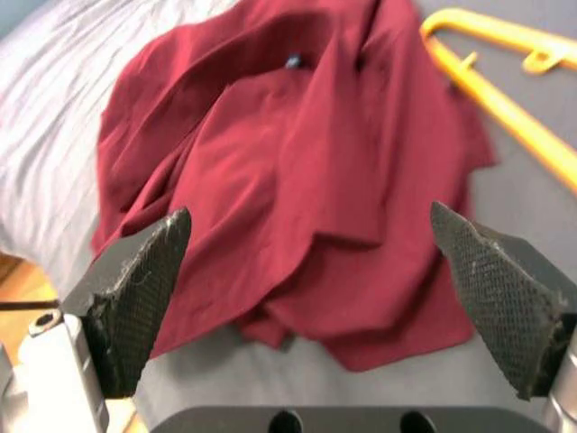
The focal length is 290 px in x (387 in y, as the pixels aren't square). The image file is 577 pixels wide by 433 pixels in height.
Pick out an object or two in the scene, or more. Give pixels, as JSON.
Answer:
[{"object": "yellow hanger", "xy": [504, 31]}]

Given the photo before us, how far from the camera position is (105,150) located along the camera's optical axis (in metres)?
0.365

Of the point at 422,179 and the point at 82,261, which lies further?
the point at 82,261

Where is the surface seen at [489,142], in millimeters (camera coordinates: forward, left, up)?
(245, -172, 48)

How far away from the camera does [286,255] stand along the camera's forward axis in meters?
0.224

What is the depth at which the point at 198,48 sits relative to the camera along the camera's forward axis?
1.124 feet

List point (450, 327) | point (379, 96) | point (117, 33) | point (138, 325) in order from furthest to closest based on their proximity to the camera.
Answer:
point (117, 33) > point (379, 96) > point (450, 327) > point (138, 325)

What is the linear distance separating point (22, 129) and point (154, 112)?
1.611 ft

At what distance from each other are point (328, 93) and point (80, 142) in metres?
0.464

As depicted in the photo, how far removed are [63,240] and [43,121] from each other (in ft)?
0.988

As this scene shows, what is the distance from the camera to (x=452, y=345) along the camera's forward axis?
0.194 metres

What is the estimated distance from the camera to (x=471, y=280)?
0.094m

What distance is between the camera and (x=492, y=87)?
272 mm

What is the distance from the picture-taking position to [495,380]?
180 mm

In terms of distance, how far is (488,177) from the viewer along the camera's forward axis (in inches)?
9.24

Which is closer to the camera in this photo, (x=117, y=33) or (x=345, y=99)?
(x=345, y=99)

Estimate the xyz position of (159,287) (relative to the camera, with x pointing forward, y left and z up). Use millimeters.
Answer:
(93, 40, -16)

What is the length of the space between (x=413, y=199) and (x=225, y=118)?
17.7 centimetres
